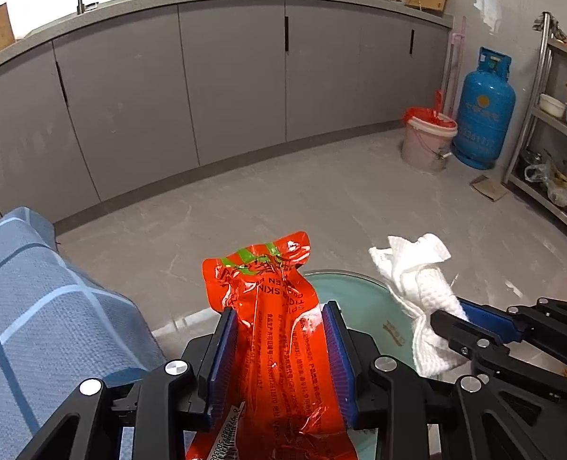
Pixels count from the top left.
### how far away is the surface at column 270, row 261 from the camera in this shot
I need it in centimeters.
15.6 cm

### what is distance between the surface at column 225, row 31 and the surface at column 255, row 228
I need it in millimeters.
709 mm

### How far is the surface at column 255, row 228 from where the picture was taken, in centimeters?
97.8 cm

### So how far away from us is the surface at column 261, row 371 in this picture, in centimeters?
9.8 cm

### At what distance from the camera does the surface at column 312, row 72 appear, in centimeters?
110.8 cm

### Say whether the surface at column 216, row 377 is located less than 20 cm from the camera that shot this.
Yes

